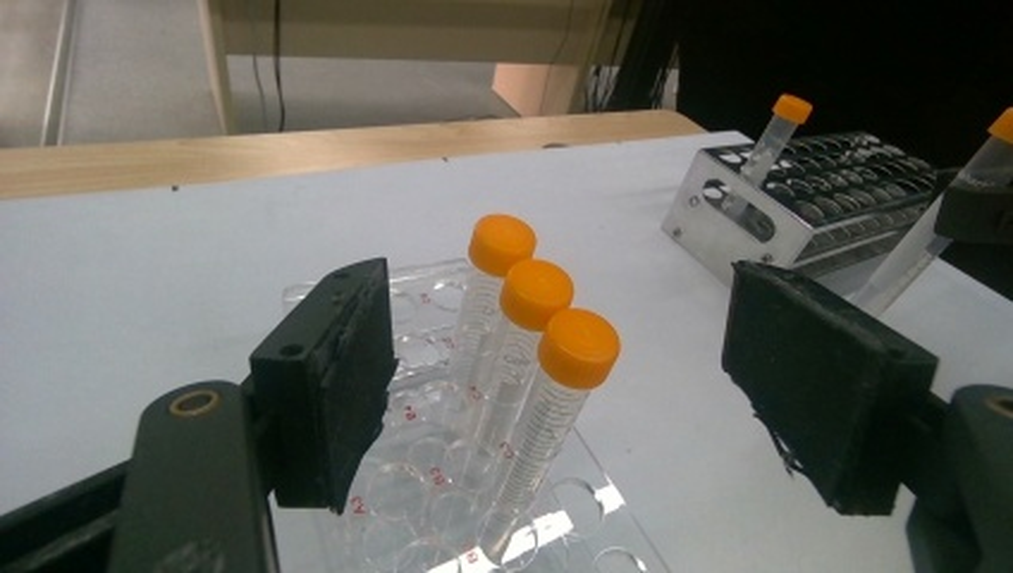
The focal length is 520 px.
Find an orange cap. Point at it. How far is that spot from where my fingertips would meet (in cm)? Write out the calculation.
Where the fingertips would meet: at (552, 295), depth: about 11.2 cm
Orange cap: at (579, 347), depth: about 13.6 cm
Ahead = object depth - fingertip depth = 13.6 - 11.2 = 2.4 cm
Right of the fingertips: about 0.9 cm
Down from the fingertips: about 1.4 cm
Distance = sqrt(ahead^2 + right^2 + down^2) = sqrt(2.4^2 + 0.9^2 + 1.4^2) = 2.9 cm
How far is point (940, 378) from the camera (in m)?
0.352
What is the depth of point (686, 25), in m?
1.430
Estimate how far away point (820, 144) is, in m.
0.437
